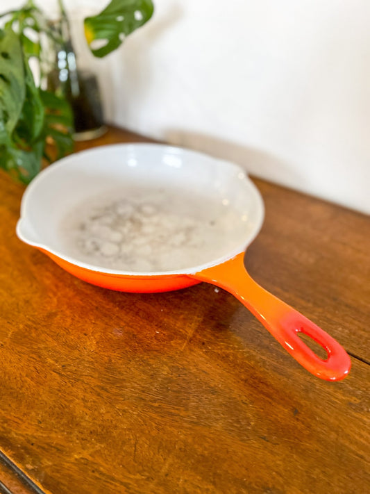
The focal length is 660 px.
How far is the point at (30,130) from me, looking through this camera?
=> 722 mm
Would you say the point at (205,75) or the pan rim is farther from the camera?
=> the point at (205,75)
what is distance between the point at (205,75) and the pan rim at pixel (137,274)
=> 302 mm
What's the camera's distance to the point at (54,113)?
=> 775 mm
